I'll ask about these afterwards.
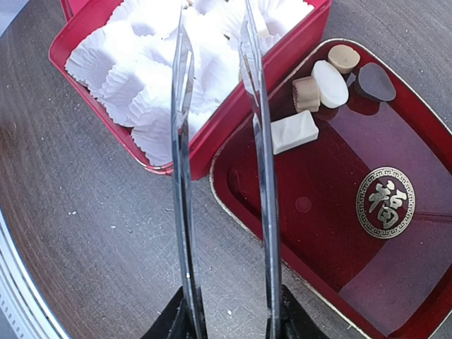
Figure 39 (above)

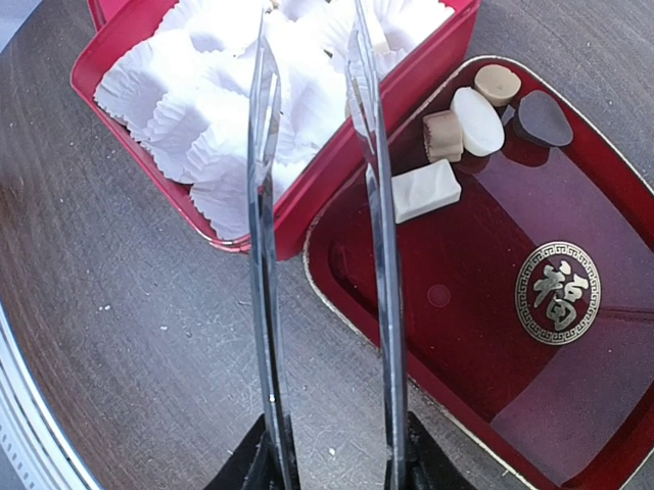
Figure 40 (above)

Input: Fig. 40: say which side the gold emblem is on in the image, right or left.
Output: right
